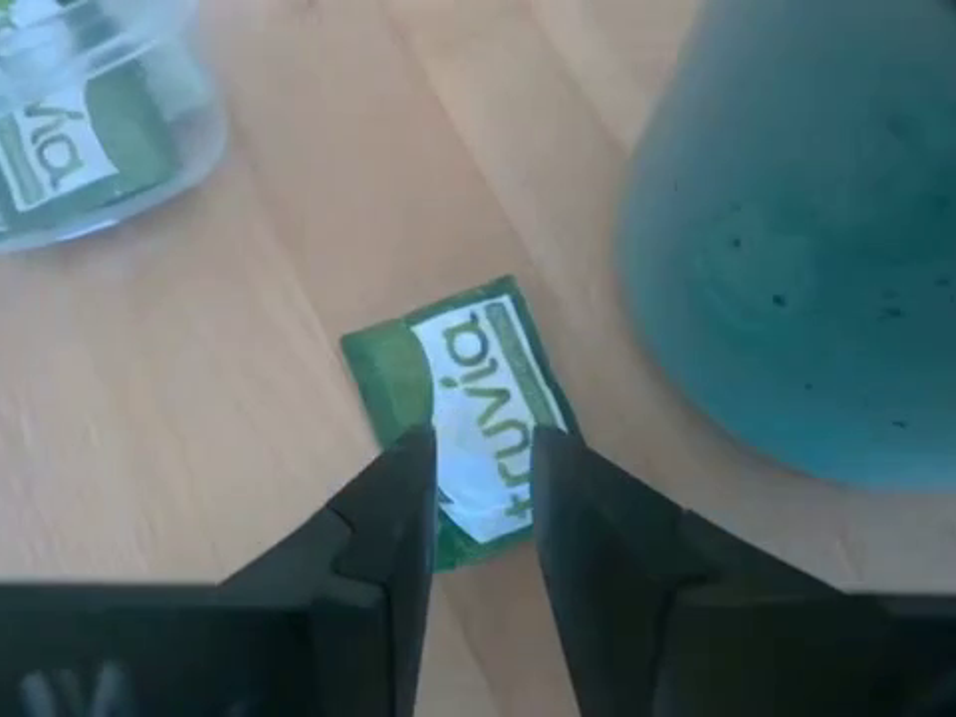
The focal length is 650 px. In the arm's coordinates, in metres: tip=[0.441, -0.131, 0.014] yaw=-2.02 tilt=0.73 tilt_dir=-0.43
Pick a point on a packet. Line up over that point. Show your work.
Packet: pixel (480, 496)
Going straight down, the gripper lands at: (475, 485)
Error right in the image ≈ 0.001 m
Error up in the image ≈ -0.002 m
Image right, in the arm's axes = (cos(yaw), sin(yaw)) = (cos(-2.02), sin(-2.02)) = (-0.434, -0.901)
Image up, in the arm's axes = (-sin(yaw), cos(yaw)) = (0.901, -0.434)
Move = error right · image right + error up · image up = 0.001 · (-0.434, -0.901) + (-0.002) · (0.901, -0.434) = (-0.002, 0.000) m
Goal = tip + move = (0.441, -0.131) + (-0.002, 0.000) = (0.439, -0.131) m
Distance to move = √((-0.002)² + 0.000²) = 0.002 m
Lined up already (within 0.02 m)? 0.002 < 0.02, so yes
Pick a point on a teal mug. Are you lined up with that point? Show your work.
Teal mug: pixel (863, 238)
Going straight down, the gripper lands at: (475, 485)
Error right in the image ≈ 0.036 m
Error up in the image ≈ 0.014 m
Image right, in the arm's axes = (cos(yaw), sin(yaw)) = (cos(-2.02), sin(-2.02)) = (-0.434, -0.901)
Image up, in the arm's axes = (-sin(yaw), cos(yaw)) = (0.901, -0.434)
Move = error right · image right + error up · image up = 0.036 · (-0.434, -0.901) + 0.014 · (0.901, -0.434) = (-0.003, -0.039) m
Goal = tip + move = (0.441, -0.131) + (-0.003, -0.039) = (0.438, -0.170) m
Distance to move = √((-0.003)² + (-0.039)²) = 0.039 m
Lined up (within 0.02 m)? 0.039 ≥ 0.02, so no
